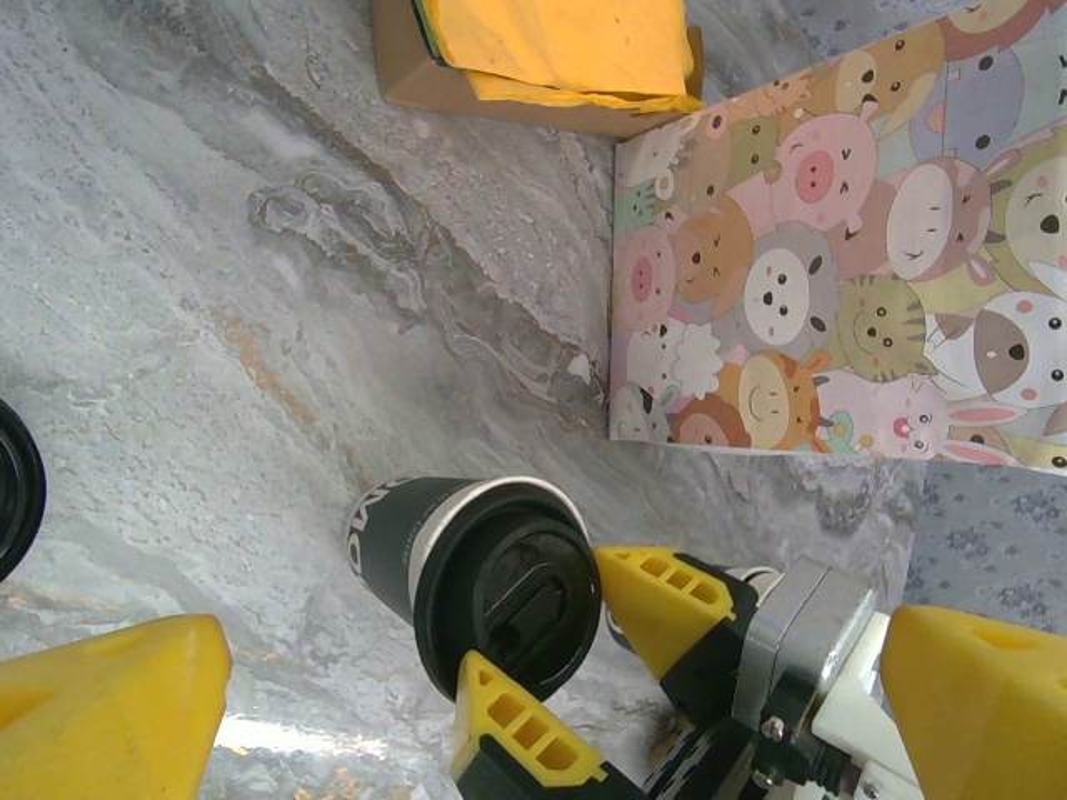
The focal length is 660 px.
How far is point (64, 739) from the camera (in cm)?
6.4
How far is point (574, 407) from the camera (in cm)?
44.3
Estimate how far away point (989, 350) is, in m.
0.276
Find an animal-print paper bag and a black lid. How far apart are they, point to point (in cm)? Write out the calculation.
Animal-print paper bag: at (842, 237), depth ~ 31.9 cm
Black lid: at (512, 592), depth ~ 25.4 cm
Offset across the image ~ 22.2 cm
Depth offset = 31.9 - 25.4 = 6.5 cm
Straight-line distance = sqrt(offset across the image**2 + depth offset**2) = sqrt(22.2**2 + 6.5**2) = 23.1 cm
